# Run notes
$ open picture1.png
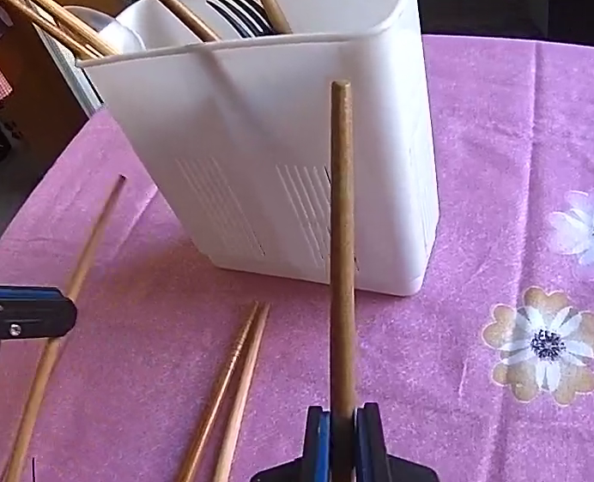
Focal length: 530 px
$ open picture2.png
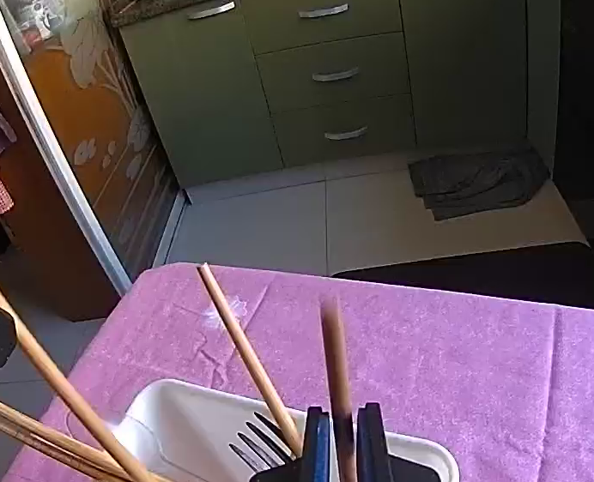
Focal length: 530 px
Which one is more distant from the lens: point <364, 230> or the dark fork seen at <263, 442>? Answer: point <364, 230>
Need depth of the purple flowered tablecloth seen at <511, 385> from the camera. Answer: 36.2 centimeters
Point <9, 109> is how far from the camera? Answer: 113.2 centimeters
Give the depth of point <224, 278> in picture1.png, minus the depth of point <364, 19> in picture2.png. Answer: -121.2 centimeters
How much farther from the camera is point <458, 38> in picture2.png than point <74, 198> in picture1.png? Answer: 111.7 centimeters
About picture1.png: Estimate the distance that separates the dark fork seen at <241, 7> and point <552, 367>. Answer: 22.4 centimeters
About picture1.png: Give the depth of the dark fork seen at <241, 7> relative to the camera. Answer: 22.6 centimeters
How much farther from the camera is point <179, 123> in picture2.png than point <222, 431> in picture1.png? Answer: 155.2 centimeters
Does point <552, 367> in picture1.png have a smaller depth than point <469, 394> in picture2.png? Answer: yes
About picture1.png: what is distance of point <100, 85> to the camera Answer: 21.8 centimeters
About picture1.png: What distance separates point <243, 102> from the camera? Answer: 19.8 centimeters
